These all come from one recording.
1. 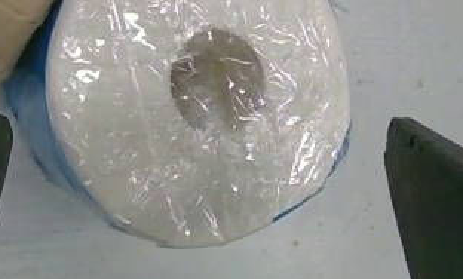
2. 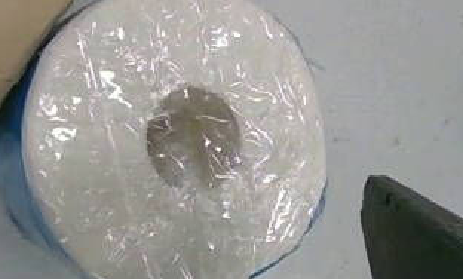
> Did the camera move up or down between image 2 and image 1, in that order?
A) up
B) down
B) down
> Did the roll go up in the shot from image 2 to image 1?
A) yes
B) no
A) yes
